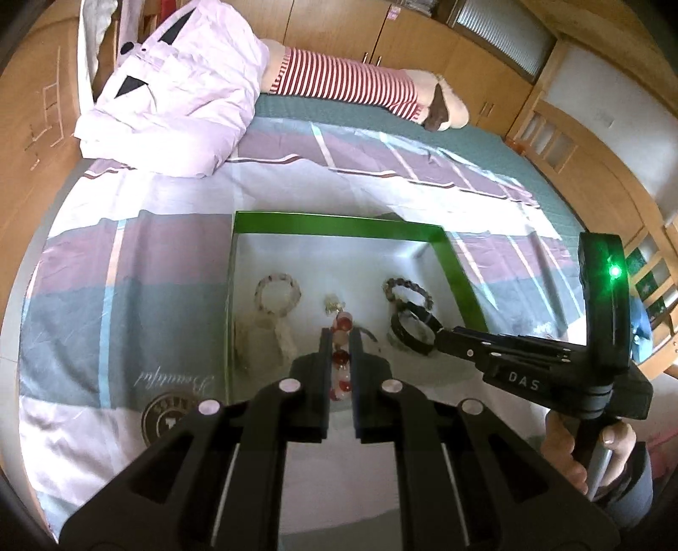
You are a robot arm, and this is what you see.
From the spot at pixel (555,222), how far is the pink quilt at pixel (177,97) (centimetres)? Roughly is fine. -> 121
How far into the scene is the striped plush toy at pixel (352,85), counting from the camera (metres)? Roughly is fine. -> 0.74
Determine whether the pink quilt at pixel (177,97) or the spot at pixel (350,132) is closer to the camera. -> pink quilt at pixel (177,97)
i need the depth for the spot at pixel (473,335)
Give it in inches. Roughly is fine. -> 8
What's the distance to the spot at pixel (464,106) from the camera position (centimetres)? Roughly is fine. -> 88
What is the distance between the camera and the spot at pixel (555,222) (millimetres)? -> 736
